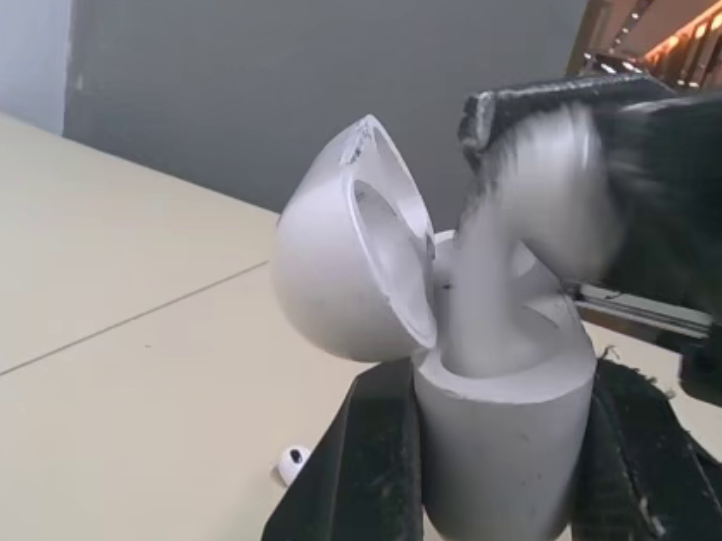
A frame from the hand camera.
The camera sees the point at 505,208 at a depth of 2.8 in.
From the camera's viewpoint, the closer of the point at 192,294 and the point at 558,273 is the point at 558,273.
The estimated distance from the point at 558,273 to the point at 175,329 is 13.2 in.
The scene depth at the point at 653,446 is 2.5 in.
The point at 175,329 sits 15.1 in from the camera.
